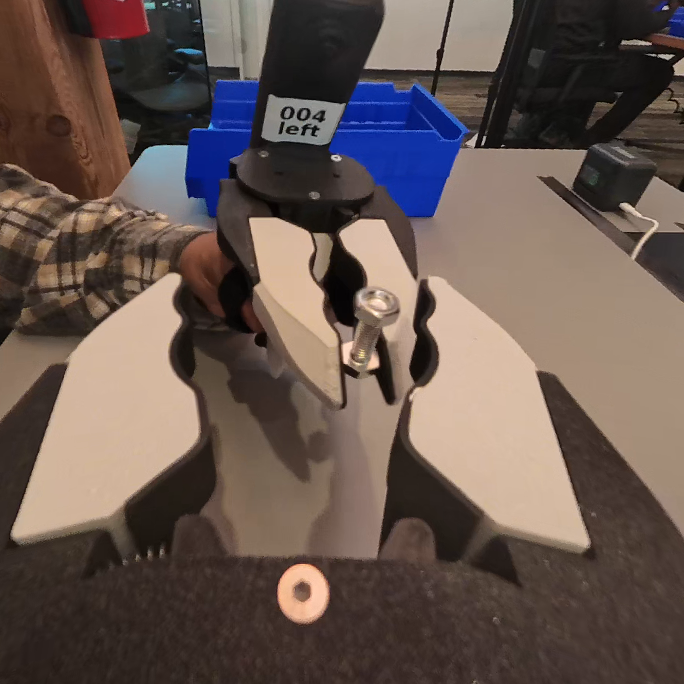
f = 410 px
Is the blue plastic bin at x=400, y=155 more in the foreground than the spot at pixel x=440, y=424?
no

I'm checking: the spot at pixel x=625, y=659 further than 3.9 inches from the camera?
no

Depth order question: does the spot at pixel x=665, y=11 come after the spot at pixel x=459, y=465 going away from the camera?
yes

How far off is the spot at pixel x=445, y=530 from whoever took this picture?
2.8 inches

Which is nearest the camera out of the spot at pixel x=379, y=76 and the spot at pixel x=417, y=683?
the spot at pixel x=417, y=683

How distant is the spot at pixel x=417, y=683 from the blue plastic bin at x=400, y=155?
17.4 inches

